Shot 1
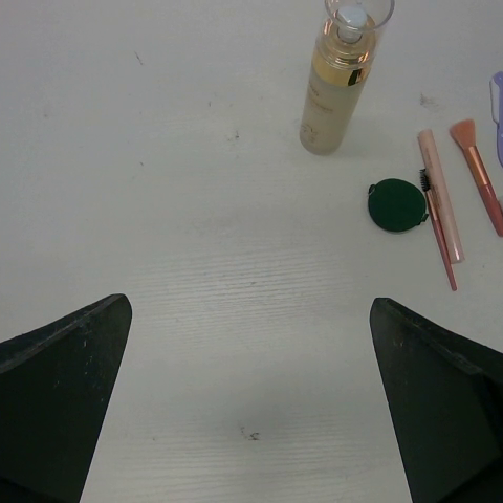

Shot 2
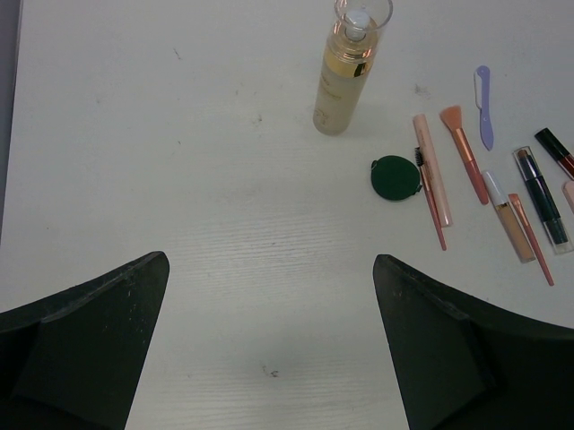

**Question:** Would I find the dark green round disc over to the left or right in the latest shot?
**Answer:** Right.

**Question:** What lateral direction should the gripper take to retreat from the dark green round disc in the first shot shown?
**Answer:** Left.

